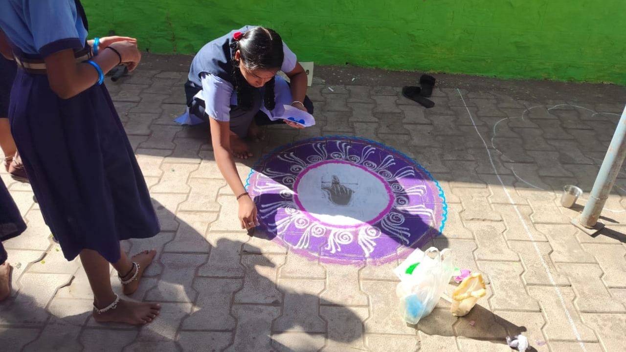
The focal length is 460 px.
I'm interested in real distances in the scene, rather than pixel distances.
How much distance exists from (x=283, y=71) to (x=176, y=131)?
105 cm

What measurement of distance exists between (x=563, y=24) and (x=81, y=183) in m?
4.75

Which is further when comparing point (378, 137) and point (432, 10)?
point (432, 10)

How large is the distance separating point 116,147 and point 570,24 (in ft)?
15.2

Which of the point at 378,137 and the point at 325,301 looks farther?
the point at 378,137

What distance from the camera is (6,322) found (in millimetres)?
2199

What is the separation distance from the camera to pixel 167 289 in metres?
2.42

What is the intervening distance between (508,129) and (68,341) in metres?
3.63

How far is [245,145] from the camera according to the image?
3.47m

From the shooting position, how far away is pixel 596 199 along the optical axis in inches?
113

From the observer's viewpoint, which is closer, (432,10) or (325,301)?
(325,301)

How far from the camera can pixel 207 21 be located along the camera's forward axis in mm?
4711

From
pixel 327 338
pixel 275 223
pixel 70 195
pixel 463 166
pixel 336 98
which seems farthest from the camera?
pixel 336 98

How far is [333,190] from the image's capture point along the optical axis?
10.5ft

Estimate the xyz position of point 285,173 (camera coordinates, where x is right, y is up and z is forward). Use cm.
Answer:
(-20, 2, 333)

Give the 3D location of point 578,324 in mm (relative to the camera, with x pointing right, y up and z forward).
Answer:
(1364, -766, 2359)

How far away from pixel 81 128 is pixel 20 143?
0.22 m

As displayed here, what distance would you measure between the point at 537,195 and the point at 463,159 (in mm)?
606

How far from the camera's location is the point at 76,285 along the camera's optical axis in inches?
95.0

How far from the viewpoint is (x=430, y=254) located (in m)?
2.71

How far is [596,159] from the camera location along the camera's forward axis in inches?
146

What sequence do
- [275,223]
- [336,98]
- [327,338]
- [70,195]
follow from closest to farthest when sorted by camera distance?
[70,195]
[327,338]
[275,223]
[336,98]

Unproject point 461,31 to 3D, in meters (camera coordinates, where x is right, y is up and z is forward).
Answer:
(1.53, 1.49, 4.72)
